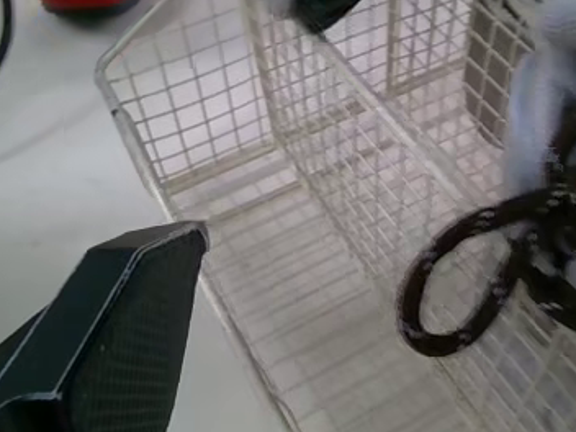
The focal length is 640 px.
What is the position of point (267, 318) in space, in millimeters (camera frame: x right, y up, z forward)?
(-9, -45, 290)

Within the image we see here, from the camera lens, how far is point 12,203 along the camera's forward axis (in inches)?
14.01

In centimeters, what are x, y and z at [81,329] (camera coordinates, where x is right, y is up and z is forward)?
(-2.1, -1.2, 6.9)

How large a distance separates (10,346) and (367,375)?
211 millimetres

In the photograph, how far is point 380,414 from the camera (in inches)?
9.97

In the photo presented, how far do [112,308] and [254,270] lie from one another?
0.235m

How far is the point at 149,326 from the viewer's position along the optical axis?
3.17 inches

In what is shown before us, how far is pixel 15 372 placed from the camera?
0.065 m

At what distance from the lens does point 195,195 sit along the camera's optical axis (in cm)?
34.1

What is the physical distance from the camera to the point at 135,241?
8.9 cm

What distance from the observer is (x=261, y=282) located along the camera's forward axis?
30.2 cm

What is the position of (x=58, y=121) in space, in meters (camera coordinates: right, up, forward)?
(-0.130, 0.054, 0.388)

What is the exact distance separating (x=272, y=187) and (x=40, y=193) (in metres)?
0.123

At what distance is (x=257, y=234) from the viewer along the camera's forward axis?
12.55 inches

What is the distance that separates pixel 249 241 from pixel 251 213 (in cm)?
1.7

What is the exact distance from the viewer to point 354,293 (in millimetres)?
288
